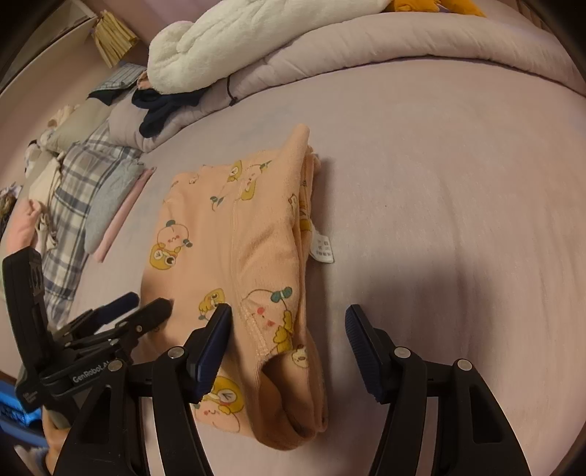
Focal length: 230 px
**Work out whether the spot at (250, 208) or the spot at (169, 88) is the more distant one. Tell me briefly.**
It's the spot at (169, 88).

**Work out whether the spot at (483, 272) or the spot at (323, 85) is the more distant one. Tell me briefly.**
It's the spot at (323, 85).

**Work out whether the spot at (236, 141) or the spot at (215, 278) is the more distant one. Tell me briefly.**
It's the spot at (236, 141).

